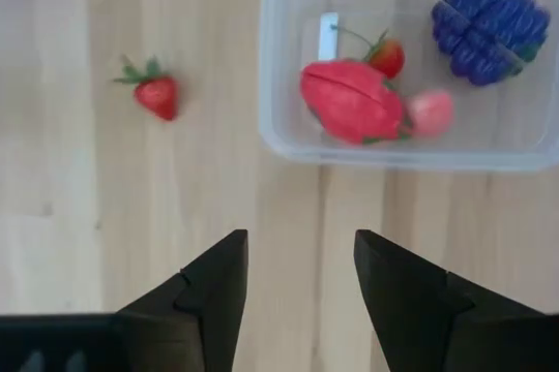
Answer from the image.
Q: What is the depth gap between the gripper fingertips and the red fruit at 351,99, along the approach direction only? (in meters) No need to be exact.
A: 0.11 meters
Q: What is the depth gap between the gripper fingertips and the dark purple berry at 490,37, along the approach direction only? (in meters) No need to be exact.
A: 0.10 meters
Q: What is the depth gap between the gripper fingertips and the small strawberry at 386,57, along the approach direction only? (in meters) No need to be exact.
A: 0.13 meters
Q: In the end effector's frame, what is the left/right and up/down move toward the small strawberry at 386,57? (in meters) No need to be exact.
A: Right by 0.06 meters, up by 0.06 meters
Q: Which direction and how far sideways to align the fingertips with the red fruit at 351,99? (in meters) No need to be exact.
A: Right by 0.03 meters
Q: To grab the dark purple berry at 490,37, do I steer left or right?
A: Right
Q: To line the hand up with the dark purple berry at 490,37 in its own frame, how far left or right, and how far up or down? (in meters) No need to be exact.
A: Right by 0.11 meters, up by 0.07 meters
